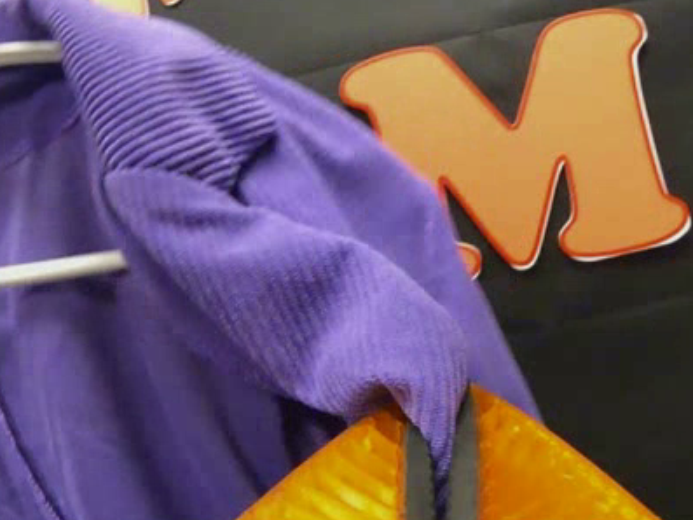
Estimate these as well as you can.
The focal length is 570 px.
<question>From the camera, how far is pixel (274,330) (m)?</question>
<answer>about 0.144 meters</answer>
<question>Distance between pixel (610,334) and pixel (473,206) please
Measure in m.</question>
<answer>about 0.247 meters</answer>
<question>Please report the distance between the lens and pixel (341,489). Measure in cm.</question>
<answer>about 10.5 centimeters</answer>
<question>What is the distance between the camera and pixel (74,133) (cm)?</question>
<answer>about 21.8 centimeters</answer>
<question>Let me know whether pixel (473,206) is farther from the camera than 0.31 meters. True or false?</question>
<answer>true</answer>
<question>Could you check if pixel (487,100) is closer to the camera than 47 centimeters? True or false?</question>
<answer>false</answer>
